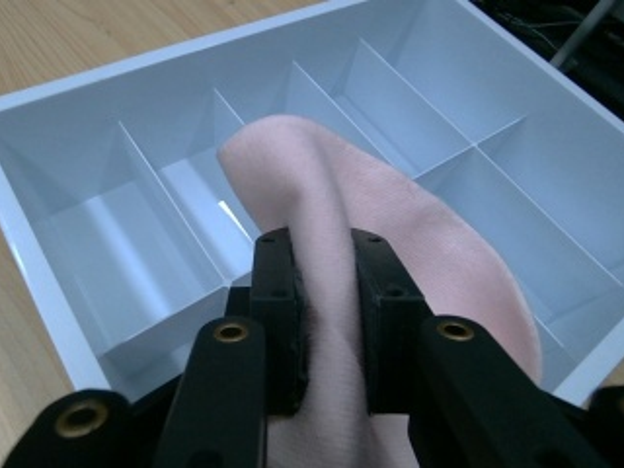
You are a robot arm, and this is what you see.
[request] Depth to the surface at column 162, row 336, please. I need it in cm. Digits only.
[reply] 19.1
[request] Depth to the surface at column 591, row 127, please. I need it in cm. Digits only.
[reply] 27.2
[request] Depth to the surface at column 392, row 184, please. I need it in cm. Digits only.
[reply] 12.1
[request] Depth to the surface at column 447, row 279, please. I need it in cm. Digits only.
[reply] 11.4
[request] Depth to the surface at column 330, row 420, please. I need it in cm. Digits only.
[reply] 7.4
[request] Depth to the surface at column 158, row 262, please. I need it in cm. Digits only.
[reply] 24.0
